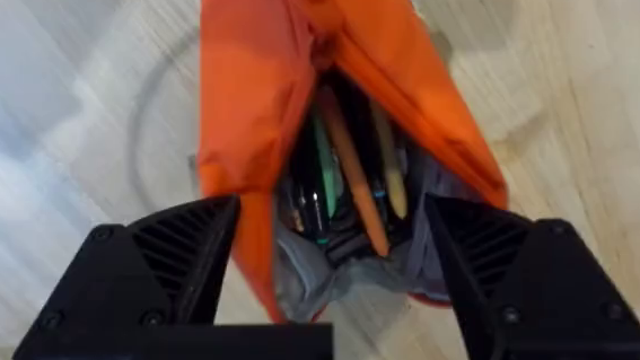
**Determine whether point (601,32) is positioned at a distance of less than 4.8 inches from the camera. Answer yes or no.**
No.

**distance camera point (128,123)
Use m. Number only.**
0.245

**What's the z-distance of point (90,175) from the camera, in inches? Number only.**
10.1

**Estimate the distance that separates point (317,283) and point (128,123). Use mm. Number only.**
147

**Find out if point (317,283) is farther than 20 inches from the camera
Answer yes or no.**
No.

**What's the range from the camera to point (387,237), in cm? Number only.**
24.6

